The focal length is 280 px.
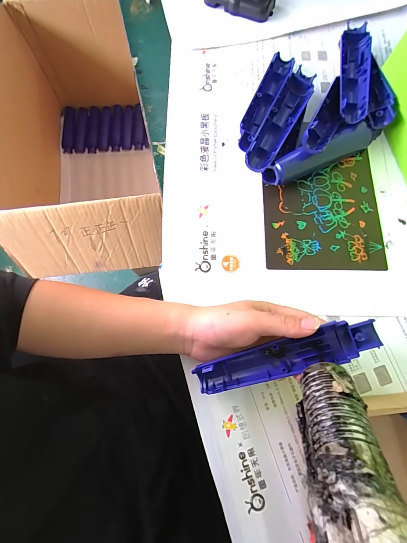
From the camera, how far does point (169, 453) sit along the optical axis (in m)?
0.335

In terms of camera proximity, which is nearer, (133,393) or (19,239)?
(133,393)

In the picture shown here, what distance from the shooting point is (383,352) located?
312 millimetres

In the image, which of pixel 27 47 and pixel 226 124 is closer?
pixel 226 124

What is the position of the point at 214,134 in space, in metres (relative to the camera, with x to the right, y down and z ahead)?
(0.015, -0.190, 0.386)

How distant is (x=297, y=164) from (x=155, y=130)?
19.9 cm

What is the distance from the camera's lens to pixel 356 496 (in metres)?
0.133

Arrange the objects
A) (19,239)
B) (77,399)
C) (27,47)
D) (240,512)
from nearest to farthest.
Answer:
1. (240,512)
2. (77,399)
3. (19,239)
4. (27,47)

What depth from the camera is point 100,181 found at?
3.196 feet

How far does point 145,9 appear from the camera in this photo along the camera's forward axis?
1.509 ft

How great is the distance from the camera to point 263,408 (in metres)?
0.294

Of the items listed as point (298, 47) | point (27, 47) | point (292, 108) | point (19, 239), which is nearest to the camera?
point (292, 108)

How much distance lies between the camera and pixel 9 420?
23.9 cm

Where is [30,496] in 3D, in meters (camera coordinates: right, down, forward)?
(-0.136, 0.176, 0.217)

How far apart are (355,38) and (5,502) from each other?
25.67 inches

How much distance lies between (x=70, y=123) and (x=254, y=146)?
816 millimetres

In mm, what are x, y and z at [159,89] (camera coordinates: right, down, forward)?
(-65, -268, 409)

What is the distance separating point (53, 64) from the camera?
805 millimetres

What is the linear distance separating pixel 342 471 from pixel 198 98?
450mm

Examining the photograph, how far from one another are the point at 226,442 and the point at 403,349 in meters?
0.222

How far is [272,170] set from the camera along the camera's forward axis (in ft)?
1.142

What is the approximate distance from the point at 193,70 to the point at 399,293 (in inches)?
16.81
